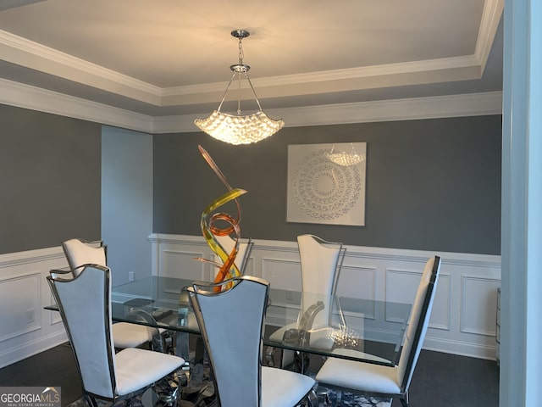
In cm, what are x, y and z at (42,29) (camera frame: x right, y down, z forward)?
(-153, -117, 291)

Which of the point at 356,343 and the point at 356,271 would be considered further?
the point at 356,271

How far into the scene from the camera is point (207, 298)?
1.92 m

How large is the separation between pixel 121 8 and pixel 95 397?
219cm

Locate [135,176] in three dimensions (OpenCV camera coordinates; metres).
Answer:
(-1.70, -0.33, 5.43)

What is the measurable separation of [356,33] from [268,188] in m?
2.20

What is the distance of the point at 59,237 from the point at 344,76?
10.0ft

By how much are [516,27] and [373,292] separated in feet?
13.2

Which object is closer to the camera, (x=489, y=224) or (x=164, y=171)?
(x=489, y=224)

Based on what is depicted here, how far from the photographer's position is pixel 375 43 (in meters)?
3.11

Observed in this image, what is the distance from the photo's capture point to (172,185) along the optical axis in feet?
17.4

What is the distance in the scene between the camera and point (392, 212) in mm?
4254

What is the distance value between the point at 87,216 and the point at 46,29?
206 centimetres

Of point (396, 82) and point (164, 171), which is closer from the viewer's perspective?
point (396, 82)

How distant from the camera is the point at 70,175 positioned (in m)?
4.25

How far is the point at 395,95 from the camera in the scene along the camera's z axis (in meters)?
3.98

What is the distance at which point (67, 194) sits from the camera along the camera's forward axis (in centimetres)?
422

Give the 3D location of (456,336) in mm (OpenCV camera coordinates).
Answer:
(1734, 1236, 4043)

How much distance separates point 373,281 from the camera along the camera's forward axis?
432cm

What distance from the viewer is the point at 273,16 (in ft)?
8.73

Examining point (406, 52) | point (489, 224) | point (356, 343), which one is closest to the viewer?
point (356, 343)

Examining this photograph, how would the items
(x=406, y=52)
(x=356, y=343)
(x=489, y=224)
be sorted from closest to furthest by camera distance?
(x=356, y=343) < (x=406, y=52) < (x=489, y=224)

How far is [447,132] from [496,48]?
1470 mm
